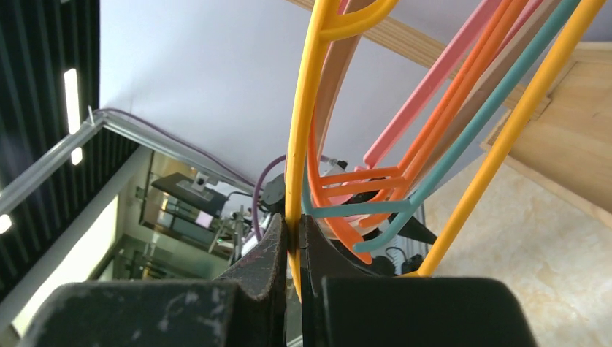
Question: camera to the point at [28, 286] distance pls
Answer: 3.31 meters.

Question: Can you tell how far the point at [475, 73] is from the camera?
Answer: That's 0.18 meters.

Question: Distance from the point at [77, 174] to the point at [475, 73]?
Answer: About 4.21 meters, straight-line.

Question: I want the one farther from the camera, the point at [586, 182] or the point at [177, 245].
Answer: The point at [177, 245] is further away.

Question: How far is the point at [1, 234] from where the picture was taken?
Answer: Around 2.73 meters.

